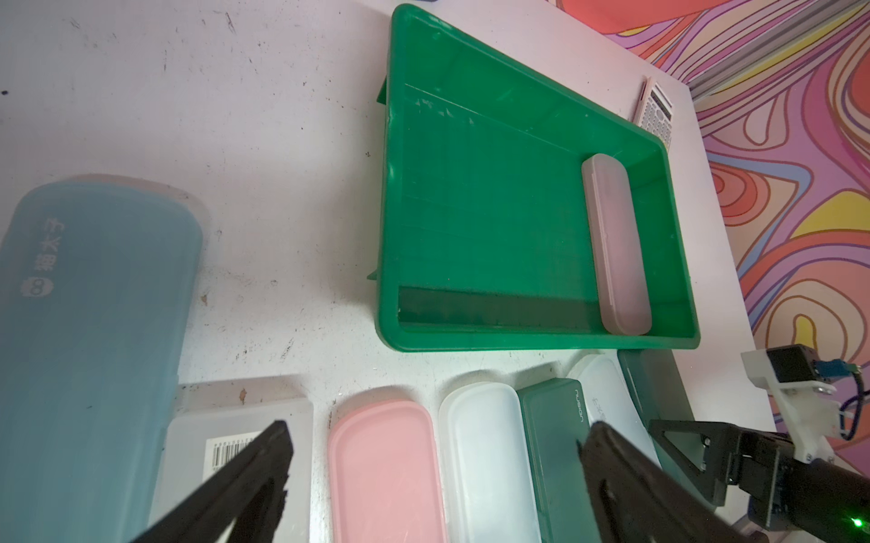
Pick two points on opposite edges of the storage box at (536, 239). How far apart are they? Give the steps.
Physical size: about 24.2 cm
Edges: (535, 71), (538, 349)
Apparent size = sqrt((538 - 535)^2 + (349 - 71)^2) = 278 px
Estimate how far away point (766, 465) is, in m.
0.25
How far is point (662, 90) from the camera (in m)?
0.55
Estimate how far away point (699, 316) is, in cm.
47.2
